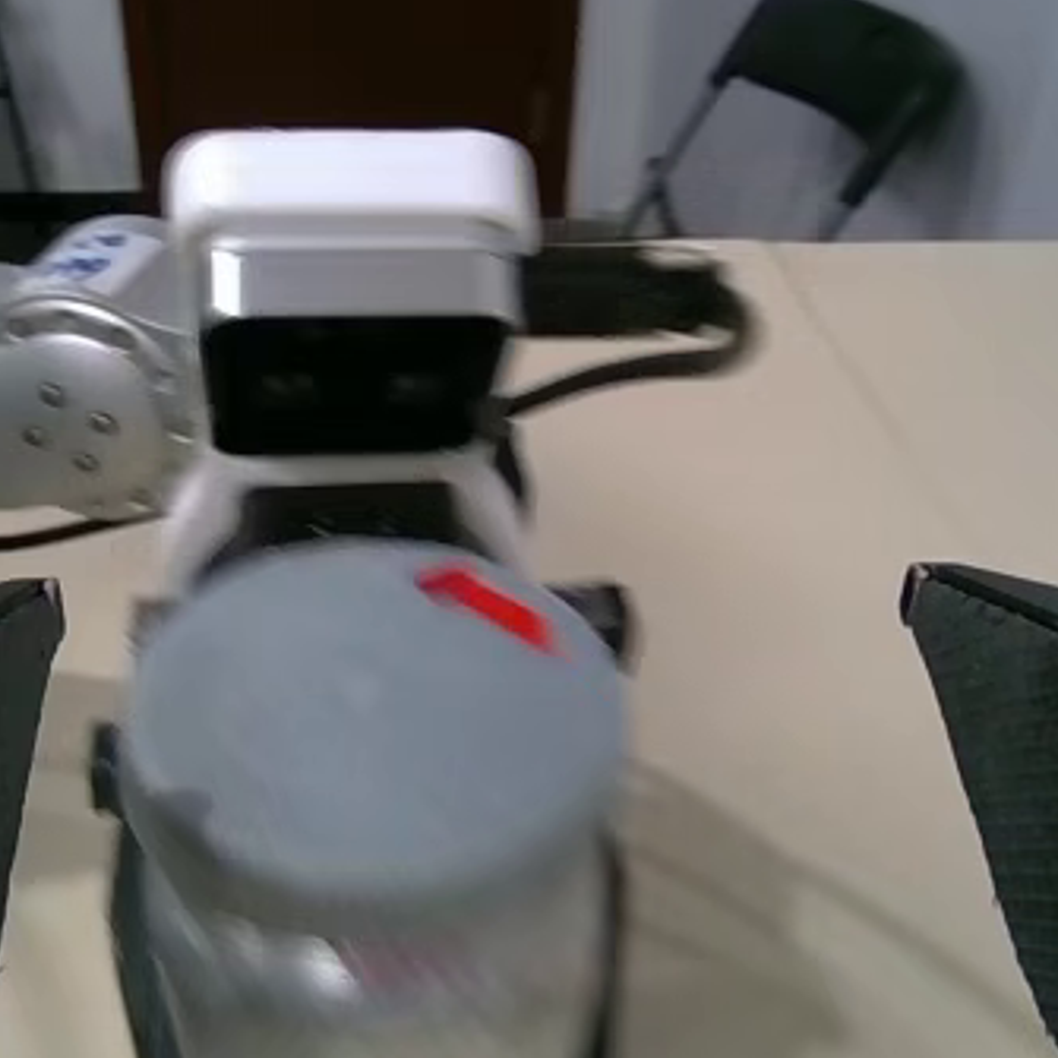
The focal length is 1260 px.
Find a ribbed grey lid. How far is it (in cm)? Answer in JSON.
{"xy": [374, 727], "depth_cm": 11.5}
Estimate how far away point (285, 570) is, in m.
0.134
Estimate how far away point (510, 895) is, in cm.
10.7
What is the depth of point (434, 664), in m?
0.121
